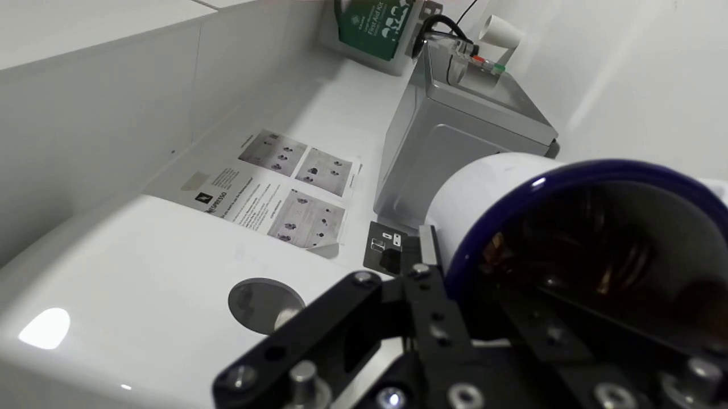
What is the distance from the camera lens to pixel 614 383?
0.074m

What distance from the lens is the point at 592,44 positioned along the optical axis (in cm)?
70.8

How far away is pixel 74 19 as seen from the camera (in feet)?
1.472

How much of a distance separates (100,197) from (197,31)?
30.6 cm

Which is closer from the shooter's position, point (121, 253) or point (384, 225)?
point (121, 253)

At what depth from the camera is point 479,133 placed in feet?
2.227

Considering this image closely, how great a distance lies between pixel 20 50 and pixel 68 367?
0.938ft

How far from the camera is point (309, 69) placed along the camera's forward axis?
1468mm

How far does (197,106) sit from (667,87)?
0.767 m

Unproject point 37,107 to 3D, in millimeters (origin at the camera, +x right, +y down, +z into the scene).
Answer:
(-311, -94, 378)

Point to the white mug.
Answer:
[508,182]

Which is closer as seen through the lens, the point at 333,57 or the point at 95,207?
the point at 95,207

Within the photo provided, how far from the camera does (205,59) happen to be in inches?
28.51

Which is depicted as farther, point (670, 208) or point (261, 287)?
point (261, 287)

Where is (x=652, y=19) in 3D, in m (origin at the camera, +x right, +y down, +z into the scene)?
(0.430, -0.271, 0.570)

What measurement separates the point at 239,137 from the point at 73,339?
0.646 meters

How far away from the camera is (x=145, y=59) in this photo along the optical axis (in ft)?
1.730

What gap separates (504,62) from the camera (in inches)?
45.31
